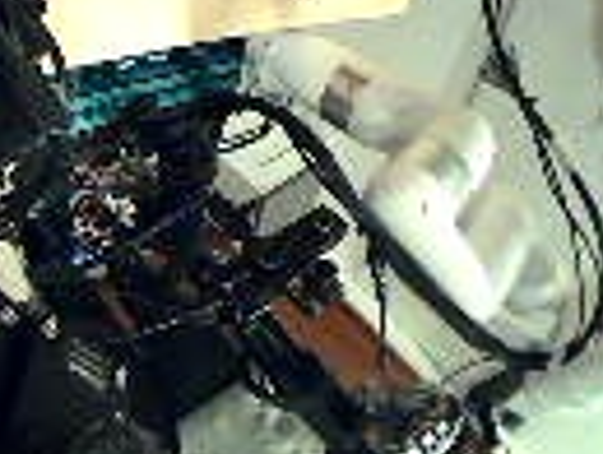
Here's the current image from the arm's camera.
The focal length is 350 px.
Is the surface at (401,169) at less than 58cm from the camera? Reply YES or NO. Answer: YES
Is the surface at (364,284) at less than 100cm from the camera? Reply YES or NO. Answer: NO
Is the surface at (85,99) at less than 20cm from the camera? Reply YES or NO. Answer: NO
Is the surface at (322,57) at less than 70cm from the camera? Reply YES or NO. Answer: YES
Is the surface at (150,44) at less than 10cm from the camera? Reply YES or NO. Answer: NO
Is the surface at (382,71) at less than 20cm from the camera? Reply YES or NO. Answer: NO
